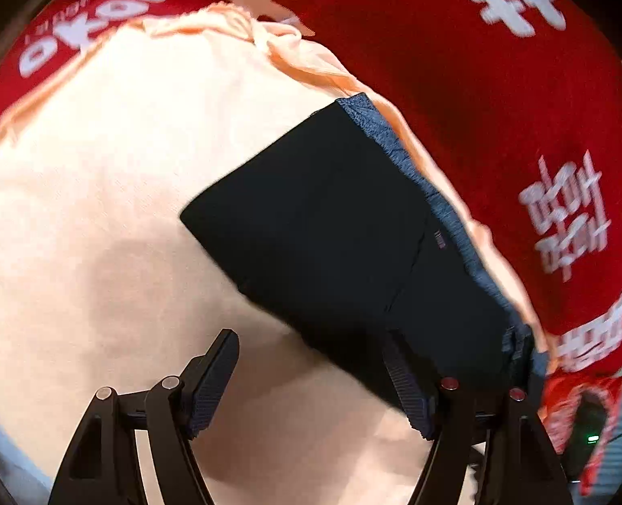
Depth to point [490, 136], please. about 8.5 in
Seen from the camera, which is farther off, point [337, 326] or point [377, 248]? point [377, 248]
Is point [137, 336] set back farther from the camera than point [260, 141]? Return a boolean. false
Let me know the depth of point [391, 303]. about 6.7 in
